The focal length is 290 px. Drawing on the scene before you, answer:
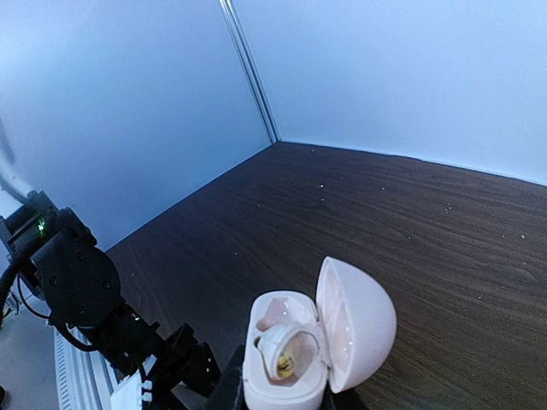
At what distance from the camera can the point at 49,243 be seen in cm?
15.2

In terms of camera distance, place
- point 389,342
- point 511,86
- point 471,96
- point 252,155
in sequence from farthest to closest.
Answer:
point 252,155
point 471,96
point 511,86
point 389,342

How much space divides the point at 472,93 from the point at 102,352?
67.0 cm

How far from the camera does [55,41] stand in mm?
519

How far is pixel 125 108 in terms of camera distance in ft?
2.279

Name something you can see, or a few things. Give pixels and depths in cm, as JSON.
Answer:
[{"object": "charging case", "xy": [286, 351], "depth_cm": 7.0}]

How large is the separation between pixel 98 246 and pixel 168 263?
351mm

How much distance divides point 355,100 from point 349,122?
0.069 meters

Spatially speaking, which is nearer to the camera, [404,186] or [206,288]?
[206,288]

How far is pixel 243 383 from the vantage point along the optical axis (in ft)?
0.220

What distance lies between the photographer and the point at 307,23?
63.8 centimetres

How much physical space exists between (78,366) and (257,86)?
91.8 centimetres

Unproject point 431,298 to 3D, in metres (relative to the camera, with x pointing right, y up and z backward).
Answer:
(0.188, -0.117, -0.308)

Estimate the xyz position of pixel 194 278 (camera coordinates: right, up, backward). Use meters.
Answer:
(-0.147, -0.133, -0.489)

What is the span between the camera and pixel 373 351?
2.46 inches

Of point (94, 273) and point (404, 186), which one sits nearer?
point (94, 273)

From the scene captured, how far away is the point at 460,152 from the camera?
1.713ft

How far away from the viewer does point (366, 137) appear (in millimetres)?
708
